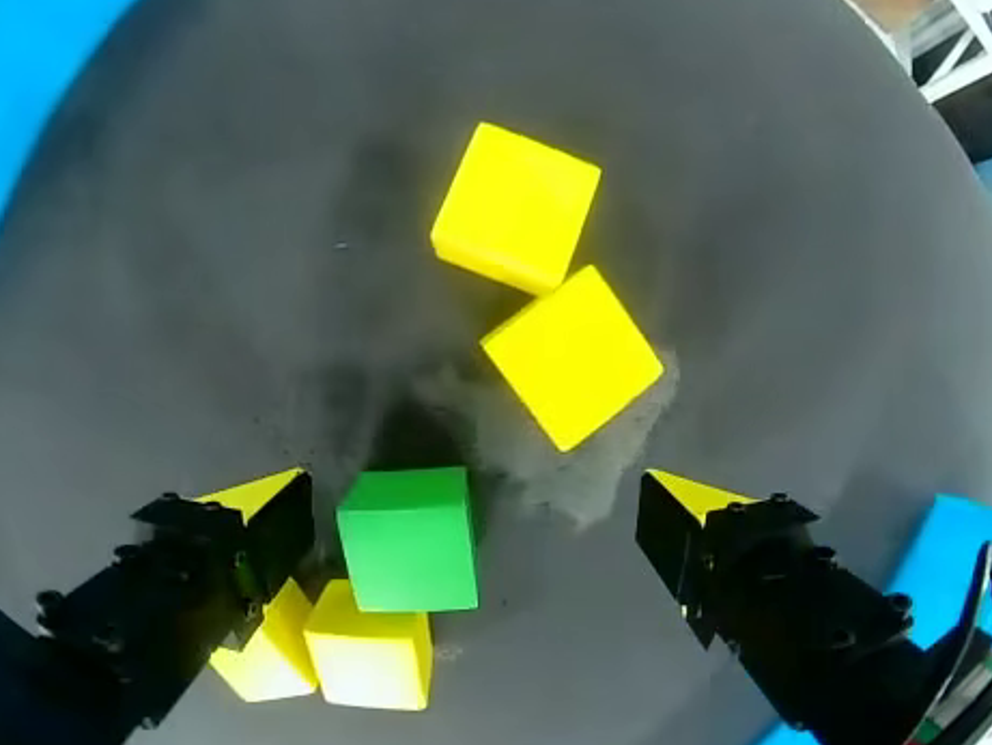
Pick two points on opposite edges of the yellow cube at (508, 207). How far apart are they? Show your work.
Actual size ≈ 2.8 cm
Edges: (450, 186), (579, 234)
Apparent size = √((579 − 450)² + (234 − 186)²) = 138 px
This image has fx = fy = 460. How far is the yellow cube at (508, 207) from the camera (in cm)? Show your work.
Distance = focal length × actual size / apparent size = 460 × 2.8 / 138 = 9.3 cm
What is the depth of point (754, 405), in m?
0.12
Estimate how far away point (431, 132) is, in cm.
11.9
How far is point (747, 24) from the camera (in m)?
0.12
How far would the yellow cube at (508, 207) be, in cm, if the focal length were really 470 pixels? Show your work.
Distance = focal length × actual size / apparent size = 470 × 2.8 / 138 = 9.5 cm
